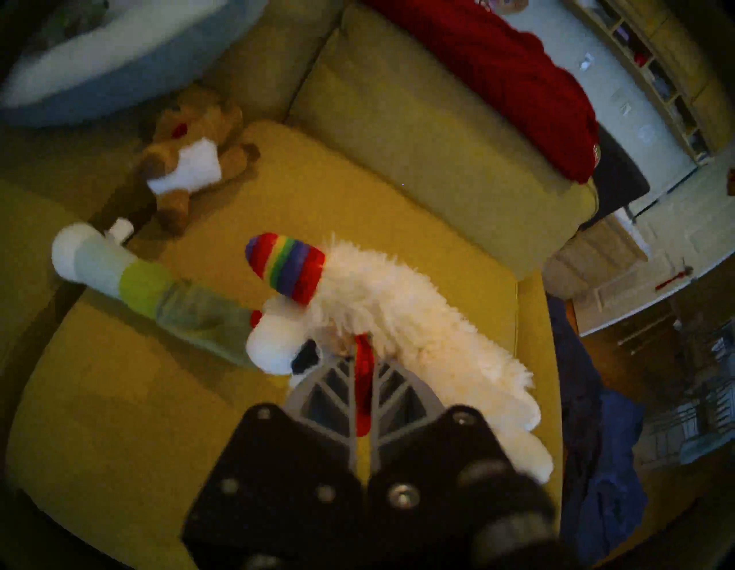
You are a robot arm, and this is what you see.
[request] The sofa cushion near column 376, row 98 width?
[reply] I'd say 0.21 metres.
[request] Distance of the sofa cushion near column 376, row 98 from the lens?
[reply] About 0.45 metres.
